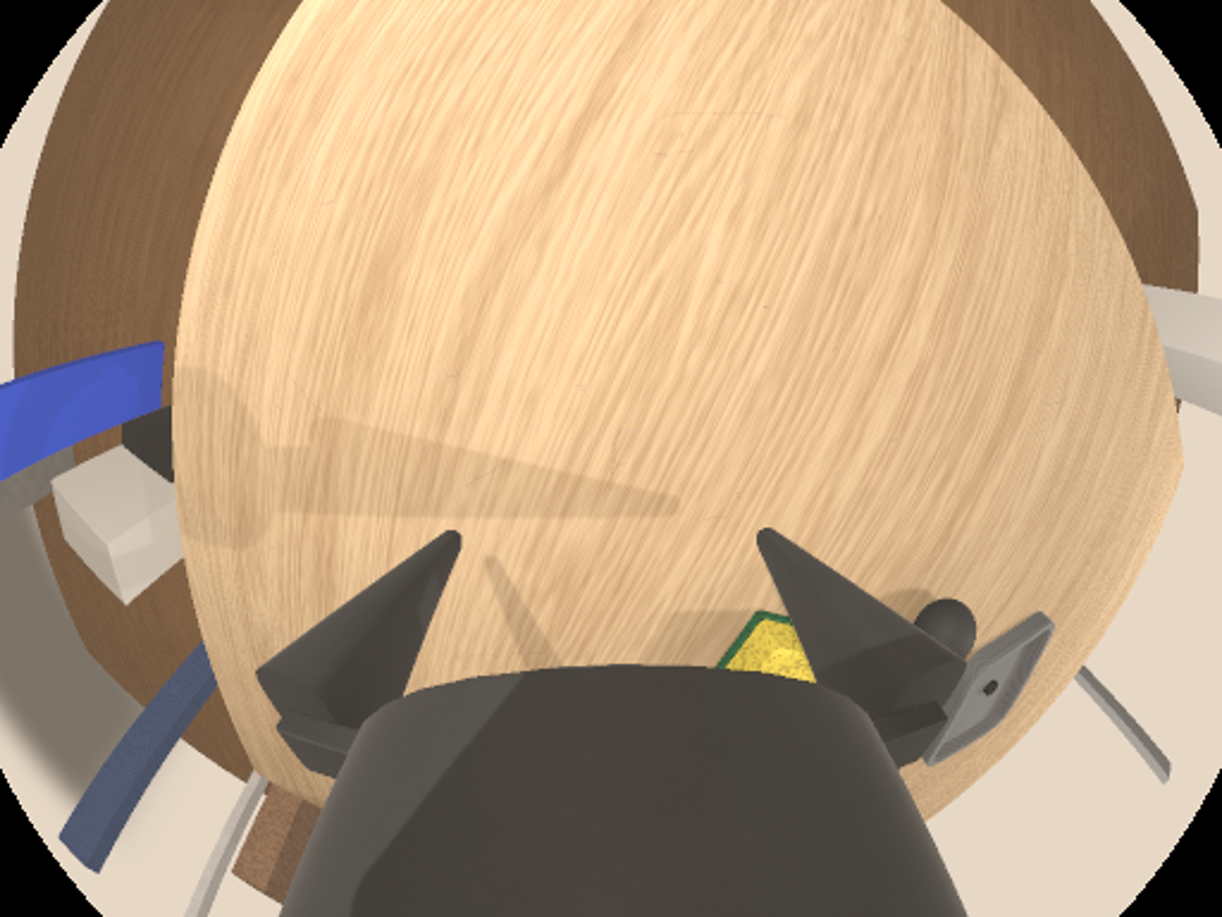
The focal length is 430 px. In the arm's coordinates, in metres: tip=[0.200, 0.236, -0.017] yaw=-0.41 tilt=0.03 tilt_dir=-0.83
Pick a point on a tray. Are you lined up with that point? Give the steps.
Tray: pixel (1008, 693)
Going straight down, the gripper lands at: (608, 515)
Offset right in the image ≈ 0.387 m
Offset up in the image ≈ -0.220 m
Image right, in the arm's axes = (cos(yaw), sin(yaw)) = (cos(-0.41), sin(-0.41)) = (0.917, -0.399)
Image up, in the arm's axes = (-sin(yaw), cos(yaw)) = (0.399, 0.917)
Move = offset right * image right + offset up * image up = 0.387 * (0.917, -0.399) + (-0.220) * (0.399, 0.917) = (0.267, -0.356) m
Goal = tip + move = (0.200, 0.236) + (0.267, -0.356) = (0.467, -0.120) m
Distance to move = sqrt(0.267^2 + (-0.356)^2) = 0.445 m
Lined up (within 0.02 m)? 0.445 >= 0.02, so no
